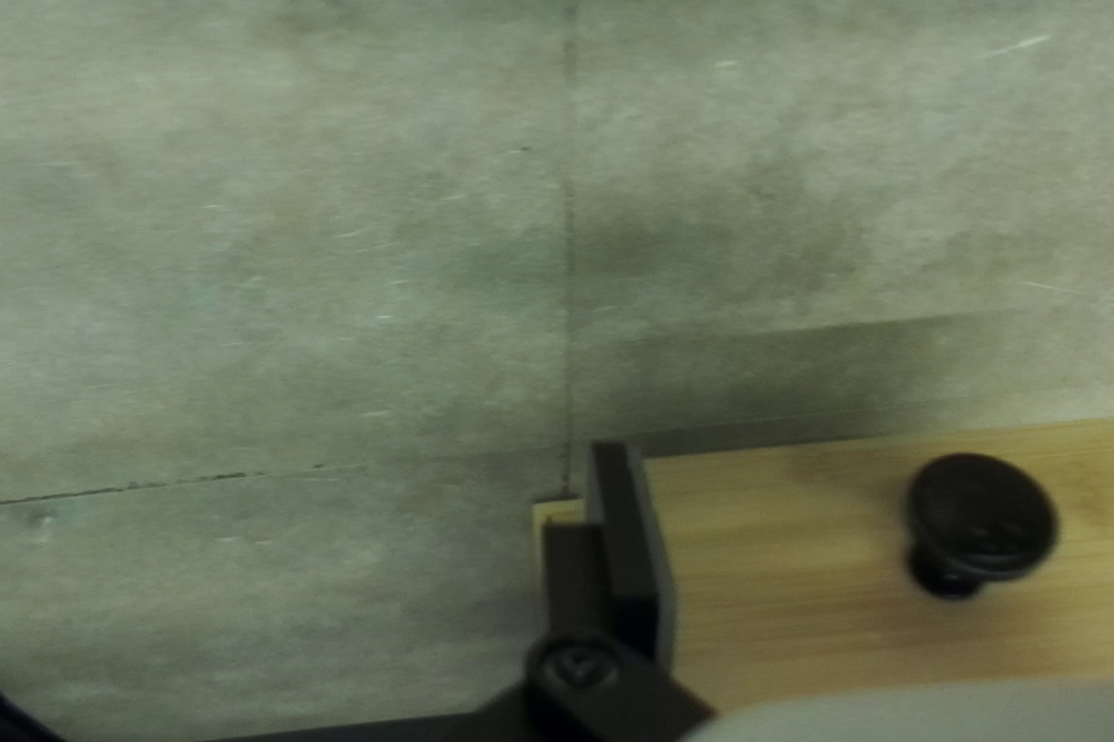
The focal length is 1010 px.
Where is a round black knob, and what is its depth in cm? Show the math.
Location: (978, 506)
Edge pixels: (910, 528), (1057, 522)
Size in pixels = √((1057 - 910)² + (528 - 522)²) = 147 px
Actual size ≈ 3.0 cm
Distance = focal length · actual size / size in pixels = 1010 · 3.0 / 147 = 20.6 cm
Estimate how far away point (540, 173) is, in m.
0.268
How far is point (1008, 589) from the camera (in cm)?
22.6
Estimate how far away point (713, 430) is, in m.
0.385
